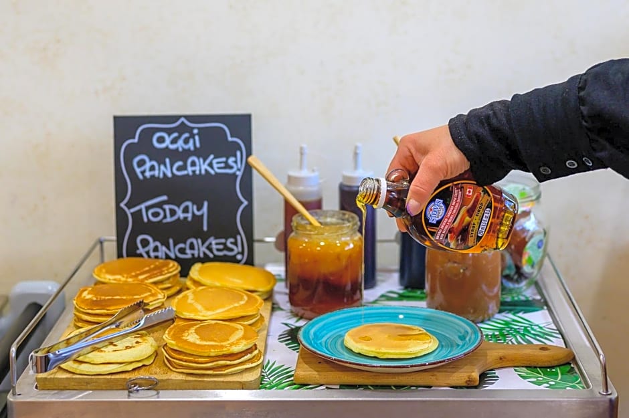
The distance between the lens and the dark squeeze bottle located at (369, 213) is 163 cm.
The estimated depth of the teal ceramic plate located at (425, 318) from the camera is 146 cm.
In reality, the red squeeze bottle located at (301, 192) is 5 cm wide.
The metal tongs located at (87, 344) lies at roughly 133 cm from the camera.
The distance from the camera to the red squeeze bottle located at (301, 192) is 162 cm.
